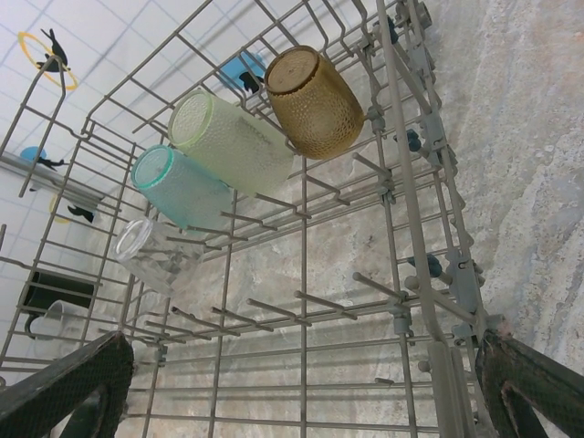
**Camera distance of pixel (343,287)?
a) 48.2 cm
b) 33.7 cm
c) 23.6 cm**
b)

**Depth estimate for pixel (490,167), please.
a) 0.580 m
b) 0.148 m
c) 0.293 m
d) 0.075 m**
c)

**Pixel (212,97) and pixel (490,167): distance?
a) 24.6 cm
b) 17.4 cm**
a)

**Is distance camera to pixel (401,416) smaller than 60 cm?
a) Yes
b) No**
a)

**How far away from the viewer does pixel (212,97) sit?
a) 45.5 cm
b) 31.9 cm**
b)

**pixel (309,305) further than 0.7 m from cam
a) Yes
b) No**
b)

